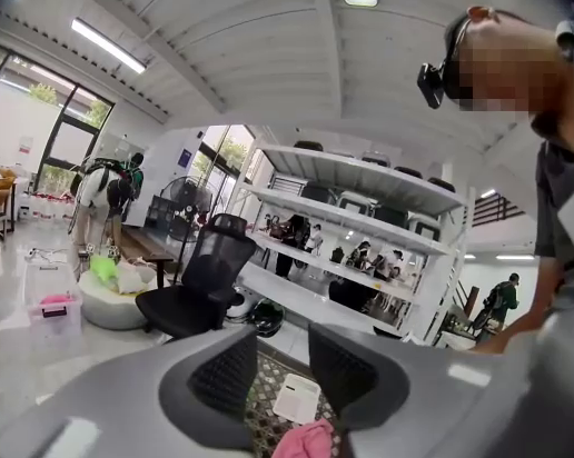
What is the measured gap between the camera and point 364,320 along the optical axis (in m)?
1.354

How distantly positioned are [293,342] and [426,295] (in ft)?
4.634

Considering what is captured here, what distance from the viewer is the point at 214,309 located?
3.157 ft

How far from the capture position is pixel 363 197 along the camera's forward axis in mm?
1418

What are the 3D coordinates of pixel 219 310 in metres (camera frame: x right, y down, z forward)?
(-0.411, 0.497, 0.905)

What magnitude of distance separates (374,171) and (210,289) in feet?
5.068

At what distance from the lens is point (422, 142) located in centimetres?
159.4

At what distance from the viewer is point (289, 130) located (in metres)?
5.839

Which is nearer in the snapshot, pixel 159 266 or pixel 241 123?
pixel 159 266

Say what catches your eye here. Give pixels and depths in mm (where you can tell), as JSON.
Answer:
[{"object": "cloth", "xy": [302, 448]}, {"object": "calculator", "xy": [298, 399], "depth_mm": 345}]

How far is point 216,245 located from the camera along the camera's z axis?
1257mm

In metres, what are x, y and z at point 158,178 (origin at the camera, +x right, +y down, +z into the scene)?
(-2.971, -1.250, 3.279)

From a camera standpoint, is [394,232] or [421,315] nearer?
[394,232]

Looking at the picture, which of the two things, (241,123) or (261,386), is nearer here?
(261,386)

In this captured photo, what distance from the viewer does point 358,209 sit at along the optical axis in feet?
4.575

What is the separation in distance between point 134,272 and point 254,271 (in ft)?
4.326

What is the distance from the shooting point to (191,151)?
4023 millimetres

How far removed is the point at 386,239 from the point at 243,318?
162.7 cm
